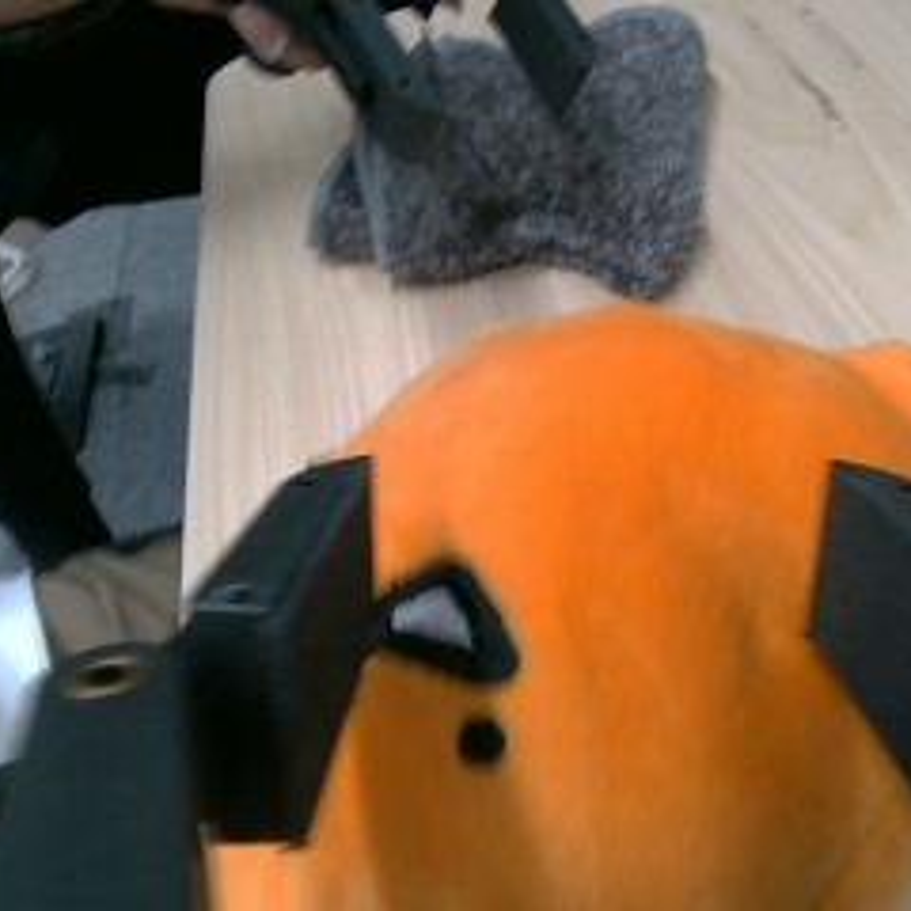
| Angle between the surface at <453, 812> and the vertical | 73° |
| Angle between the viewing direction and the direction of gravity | 39° |
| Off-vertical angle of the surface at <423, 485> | 67° |
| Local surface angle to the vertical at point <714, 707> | 62° |
